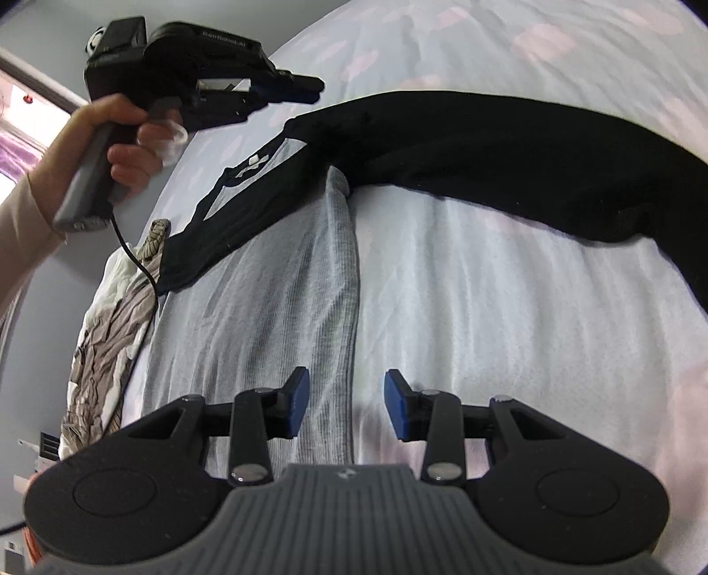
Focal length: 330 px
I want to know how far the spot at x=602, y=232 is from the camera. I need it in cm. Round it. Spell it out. Thirteen centimetres
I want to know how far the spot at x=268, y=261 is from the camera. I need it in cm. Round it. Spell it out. Thirty-one centimetres
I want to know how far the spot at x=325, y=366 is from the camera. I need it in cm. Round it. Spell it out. Twenty-one centimetres
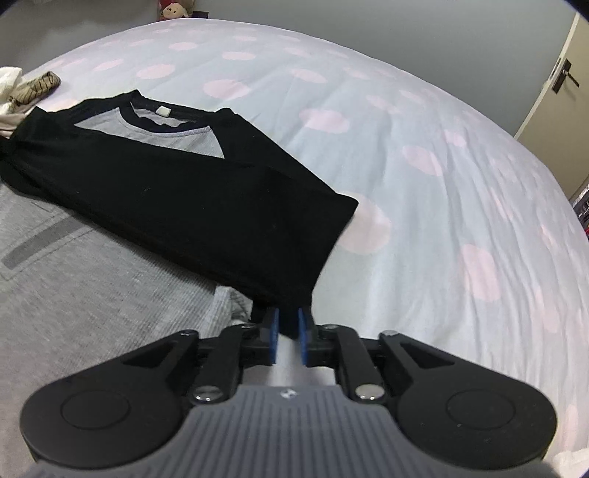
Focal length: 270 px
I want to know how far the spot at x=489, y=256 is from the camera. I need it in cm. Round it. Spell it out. Twenty-six centimetres
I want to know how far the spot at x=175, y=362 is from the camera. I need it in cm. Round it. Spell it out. Seven centimetres
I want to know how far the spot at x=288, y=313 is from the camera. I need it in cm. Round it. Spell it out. Fifteen centimetres
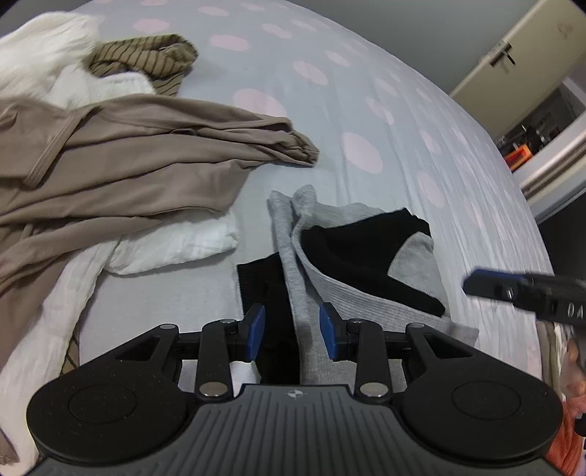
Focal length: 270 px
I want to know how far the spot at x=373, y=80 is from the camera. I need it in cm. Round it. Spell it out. Fifty-four centimetres
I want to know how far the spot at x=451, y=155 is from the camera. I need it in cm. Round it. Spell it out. Fifty-five centimetres
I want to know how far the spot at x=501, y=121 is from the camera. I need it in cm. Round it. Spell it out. One hundred seventy centimetres
